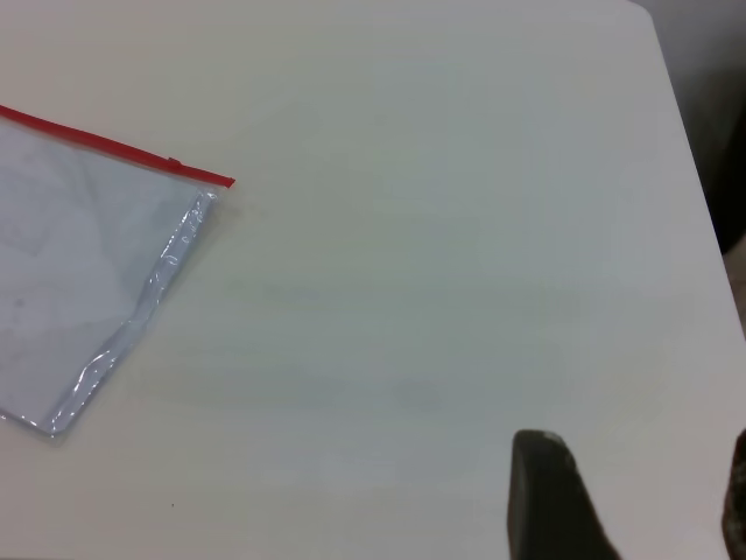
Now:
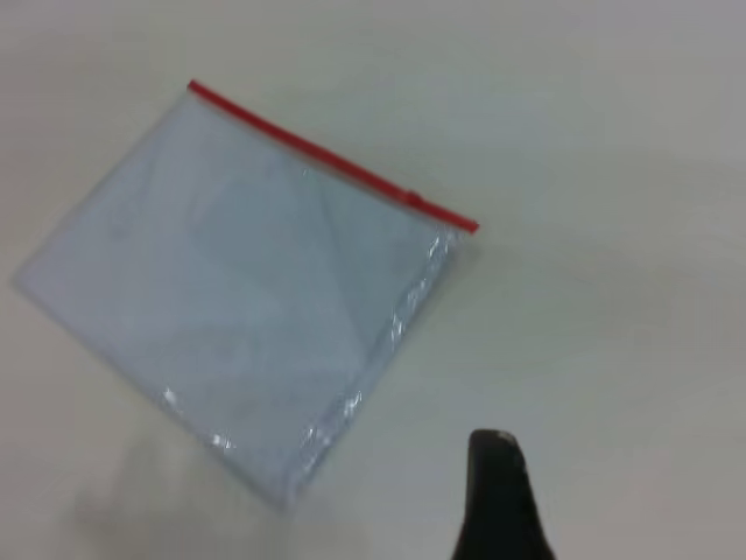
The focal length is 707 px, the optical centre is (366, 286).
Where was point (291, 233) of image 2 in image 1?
[51, 203]
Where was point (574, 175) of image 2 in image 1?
[311, 145]
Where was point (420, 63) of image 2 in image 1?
[171, 59]
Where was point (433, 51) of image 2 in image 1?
[182, 50]
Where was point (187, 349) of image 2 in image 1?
out of view
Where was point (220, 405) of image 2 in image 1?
out of view
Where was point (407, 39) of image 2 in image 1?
[158, 40]
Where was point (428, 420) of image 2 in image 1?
[196, 349]
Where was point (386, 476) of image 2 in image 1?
[158, 401]
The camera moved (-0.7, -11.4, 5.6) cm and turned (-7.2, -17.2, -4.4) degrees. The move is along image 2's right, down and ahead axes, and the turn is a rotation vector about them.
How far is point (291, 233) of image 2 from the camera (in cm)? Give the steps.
Match in image 1: (51, 203)
Lens distortion: small
Without the rotation = (51, 203) rotated by (7.2, 17.2, 4.4) degrees = (287, 106)
Parallax in y = 106 - 233 = -127 px
Pixels from centre = 106 - 286 = -180 px
Depth = (focal length * move down - pixels from centre * move ahead) / parallax = (707 * (-11.4) - (-180) * 5.6) / (-127) = (-8059.8 - (-1008)) / (-127) = -7051.8 / (-127) = 55.5 cm
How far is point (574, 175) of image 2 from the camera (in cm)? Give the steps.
Match in image 1: (311, 145)
Lens distortion: small
Without the rotation = (311, 145) rotated by (7.2, 17.2, 4.4) degrees = (543, 49)
Parallax in y = 49 - 175 = -126 px
Pixels from centre = 49 - 286 = -237 px
Depth = (focal length * move down - pixels from centre * move ahead) / parallax = (707 * (-11.4) - (-237) * 5.6) / (-126) = (-8059.8 - (-1327.2)) / (-126) = -6732.6 / (-126) = 53.4 cm
